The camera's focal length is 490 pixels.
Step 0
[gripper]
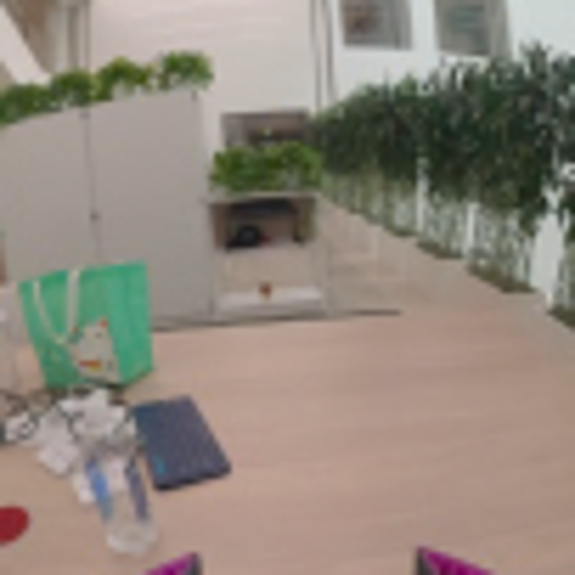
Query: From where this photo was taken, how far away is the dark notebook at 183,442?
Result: Approximately 2.6 feet.
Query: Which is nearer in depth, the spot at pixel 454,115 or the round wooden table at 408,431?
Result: The round wooden table at 408,431.
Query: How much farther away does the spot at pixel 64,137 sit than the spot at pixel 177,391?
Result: Approximately 6.7 feet.
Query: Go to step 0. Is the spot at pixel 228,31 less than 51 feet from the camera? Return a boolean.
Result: True
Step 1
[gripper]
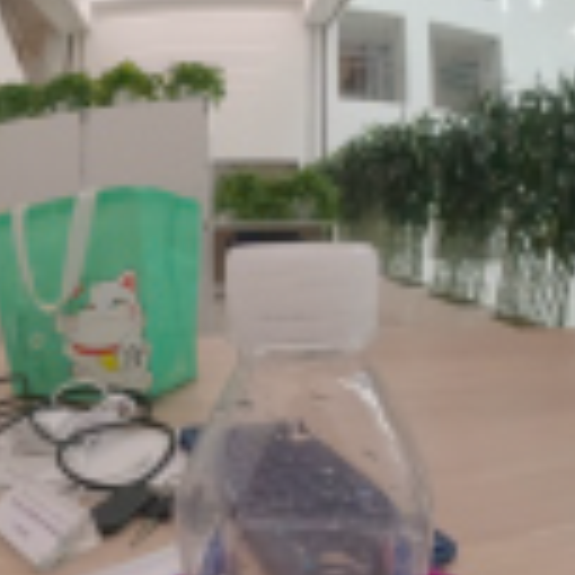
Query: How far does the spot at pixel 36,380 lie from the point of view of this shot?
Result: Approximately 1.9 feet.
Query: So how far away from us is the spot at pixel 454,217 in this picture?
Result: Approximately 11.5 feet.
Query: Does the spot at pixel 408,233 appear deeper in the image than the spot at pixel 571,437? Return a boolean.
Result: True
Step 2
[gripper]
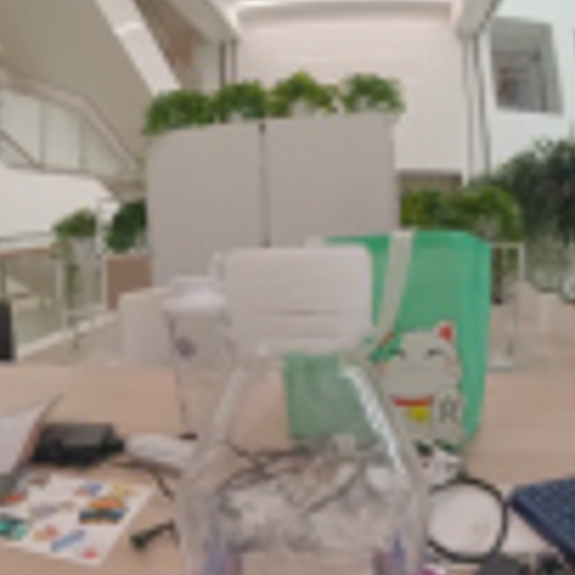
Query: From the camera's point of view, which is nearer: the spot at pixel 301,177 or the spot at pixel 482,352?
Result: The spot at pixel 482,352.
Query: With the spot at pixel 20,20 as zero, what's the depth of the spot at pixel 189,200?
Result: Approximately -4.0 feet.
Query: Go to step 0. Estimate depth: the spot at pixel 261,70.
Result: Approximately 23.0 feet.
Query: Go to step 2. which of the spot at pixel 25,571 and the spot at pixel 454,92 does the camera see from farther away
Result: The spot at pixel 454,92.
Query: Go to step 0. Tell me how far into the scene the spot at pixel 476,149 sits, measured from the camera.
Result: Approximately 10.0 feet.
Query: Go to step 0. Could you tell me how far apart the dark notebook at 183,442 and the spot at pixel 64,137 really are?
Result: Approximately 9.7 feet.
